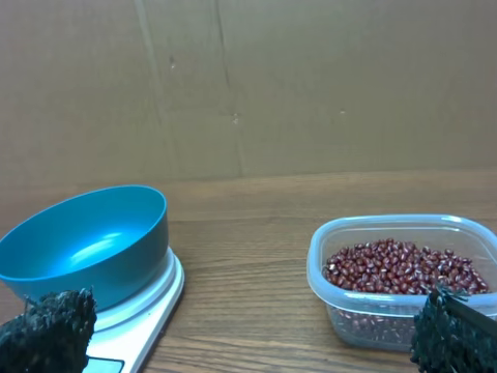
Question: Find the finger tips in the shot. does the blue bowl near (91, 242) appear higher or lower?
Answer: higher

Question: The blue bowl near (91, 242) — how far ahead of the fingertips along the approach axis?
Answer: approximately 26.9 cm

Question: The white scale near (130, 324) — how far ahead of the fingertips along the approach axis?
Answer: approximately 15.9 cm

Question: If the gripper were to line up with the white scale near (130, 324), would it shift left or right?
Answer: left

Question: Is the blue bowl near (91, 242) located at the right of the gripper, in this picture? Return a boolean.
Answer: false

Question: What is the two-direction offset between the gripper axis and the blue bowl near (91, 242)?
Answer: left: 20.8 cm / down: 16.3 cm

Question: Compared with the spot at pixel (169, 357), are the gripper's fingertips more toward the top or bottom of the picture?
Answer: top

